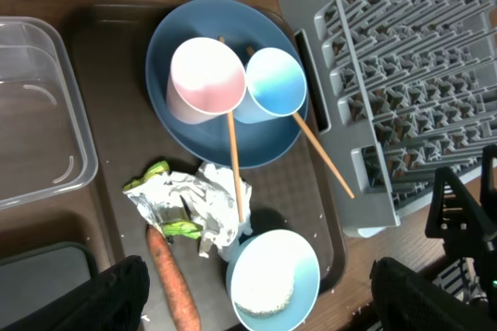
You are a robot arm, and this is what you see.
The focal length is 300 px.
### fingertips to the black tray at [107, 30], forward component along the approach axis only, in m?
approximately 0.295 m

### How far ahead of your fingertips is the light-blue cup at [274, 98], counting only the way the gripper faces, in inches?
approximately 11.7 in

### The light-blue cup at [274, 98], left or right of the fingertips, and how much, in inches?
right 0.7 in

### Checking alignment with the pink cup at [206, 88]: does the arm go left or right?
left

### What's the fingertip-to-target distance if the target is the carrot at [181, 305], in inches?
approximately 10.3 in

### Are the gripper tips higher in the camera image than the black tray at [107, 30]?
no

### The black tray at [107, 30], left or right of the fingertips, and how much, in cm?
left 17.0 cm

